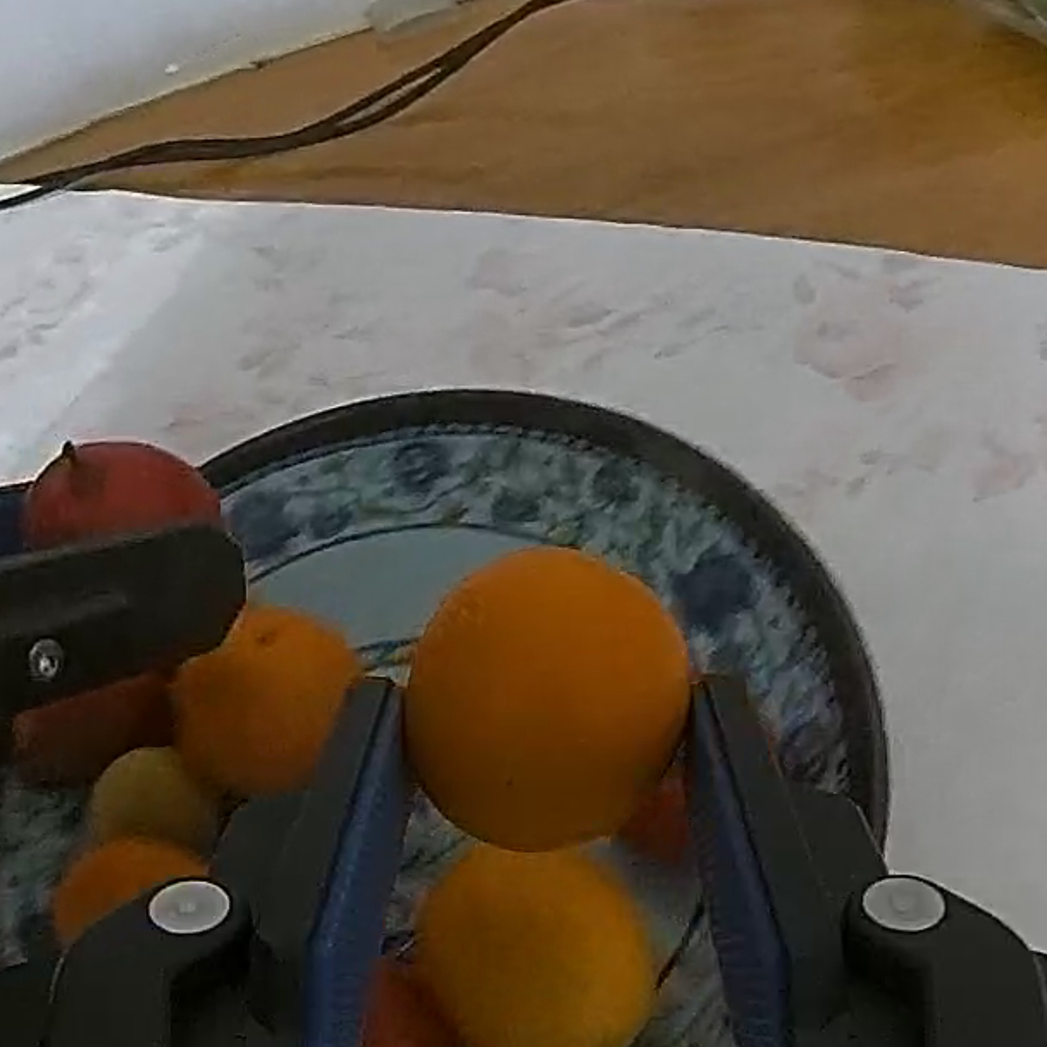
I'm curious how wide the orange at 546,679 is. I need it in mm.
30 mm
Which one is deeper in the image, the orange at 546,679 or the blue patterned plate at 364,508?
the blue patterned plate
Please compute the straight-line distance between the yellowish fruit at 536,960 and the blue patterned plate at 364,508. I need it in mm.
119 mm
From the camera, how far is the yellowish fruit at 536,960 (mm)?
134 mm
